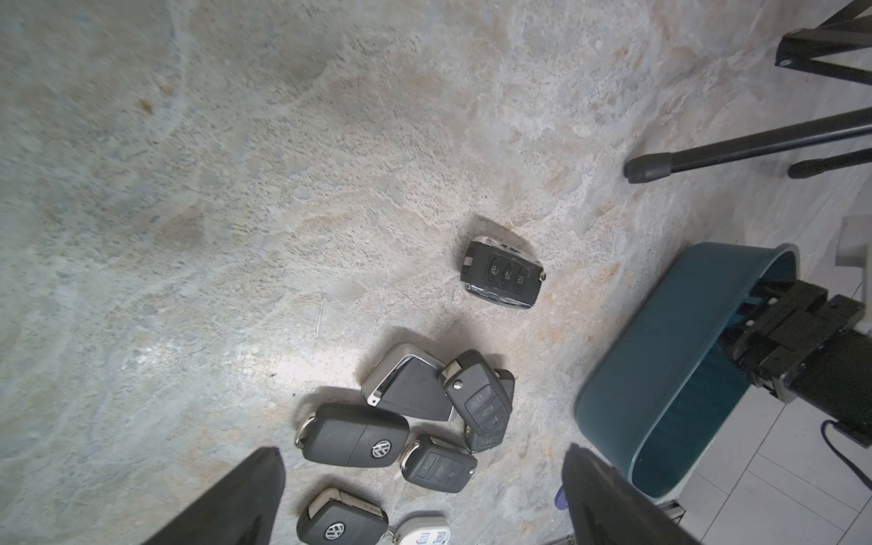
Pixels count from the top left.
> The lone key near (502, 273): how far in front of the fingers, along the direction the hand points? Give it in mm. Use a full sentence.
Depth-wise, along the approach, the lone key near (502, 273) lies in front of the fingers by 103 millimeters.
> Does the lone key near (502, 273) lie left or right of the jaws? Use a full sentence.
The lone key near (502, 273) lies to the gripper's right.
